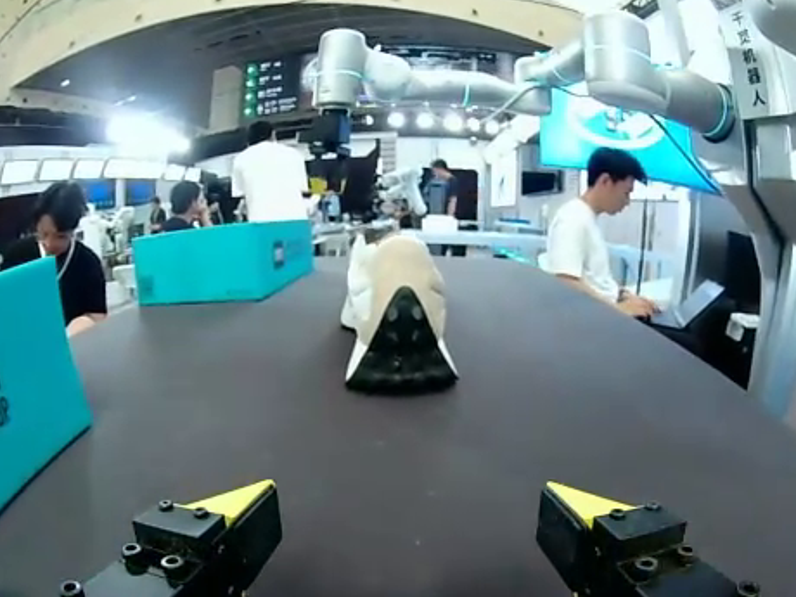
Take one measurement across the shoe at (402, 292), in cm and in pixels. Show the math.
Physical span ≈ 12.2 cm
Opposite edges: (402, 236), (402, 391)
Apparent span = 391 − 236 = 155 px
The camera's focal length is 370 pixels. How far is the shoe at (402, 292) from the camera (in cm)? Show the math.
Depth = focal length × physical span ÷ apparent span = 370 × 12.2 ÷ 155 = 29.1 cm
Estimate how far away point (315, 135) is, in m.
0.646
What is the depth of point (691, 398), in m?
0.277
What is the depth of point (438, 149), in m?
5.918
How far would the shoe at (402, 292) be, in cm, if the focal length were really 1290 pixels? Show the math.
Depth = focal length × physical span ÷ apparent span = 1290 × 12.2 ÷ 155 = 101.5 cm
